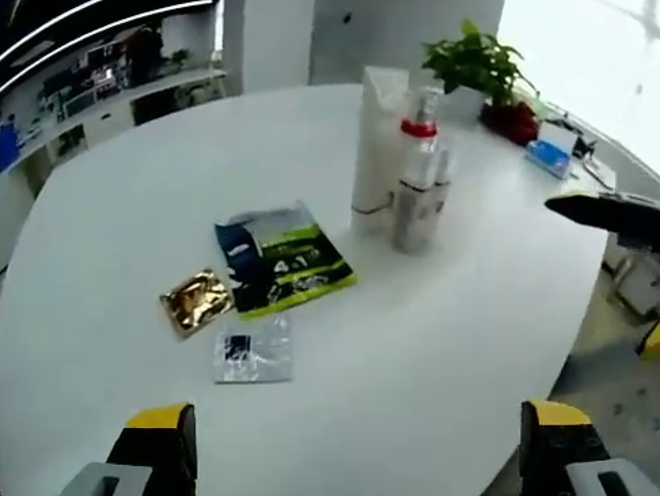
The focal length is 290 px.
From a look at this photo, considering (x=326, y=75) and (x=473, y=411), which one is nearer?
(x=473, y=411)

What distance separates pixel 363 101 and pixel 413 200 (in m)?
0.106

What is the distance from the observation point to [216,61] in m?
3.206

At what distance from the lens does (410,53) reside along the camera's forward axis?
2.179m

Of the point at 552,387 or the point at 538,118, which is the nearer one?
the point at 552,387

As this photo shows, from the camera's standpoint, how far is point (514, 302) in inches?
10.35

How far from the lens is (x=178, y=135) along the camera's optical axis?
0.625 m

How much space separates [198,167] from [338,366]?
42.4 centimetres

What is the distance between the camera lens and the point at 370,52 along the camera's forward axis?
2.466 meters

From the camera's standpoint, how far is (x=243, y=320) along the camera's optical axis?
23.9 cm

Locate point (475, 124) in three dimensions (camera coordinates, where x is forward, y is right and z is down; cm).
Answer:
(84.5, 49.3, -44.7)

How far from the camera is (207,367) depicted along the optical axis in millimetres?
203

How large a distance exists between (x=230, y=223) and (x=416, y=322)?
0.240m

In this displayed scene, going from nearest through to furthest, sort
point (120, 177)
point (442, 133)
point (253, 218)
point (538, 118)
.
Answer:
1. point (253, 218)
2. point (120, 177)
3. point (442, 133)
4. point (538, 118)

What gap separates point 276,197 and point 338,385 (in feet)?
0.871

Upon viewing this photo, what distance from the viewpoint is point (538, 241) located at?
354 mm

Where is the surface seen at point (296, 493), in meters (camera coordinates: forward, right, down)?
(0.135, -0.025, 0.157)

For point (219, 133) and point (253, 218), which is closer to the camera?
point (253, 218)

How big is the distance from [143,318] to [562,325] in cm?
44.8

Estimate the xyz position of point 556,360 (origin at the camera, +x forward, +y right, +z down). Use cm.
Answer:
(20.6, 22.7, 10.6)

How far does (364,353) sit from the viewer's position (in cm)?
21.9

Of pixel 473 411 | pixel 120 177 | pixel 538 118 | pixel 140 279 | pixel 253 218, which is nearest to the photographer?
pixel 473 411

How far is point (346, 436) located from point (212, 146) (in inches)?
22.49
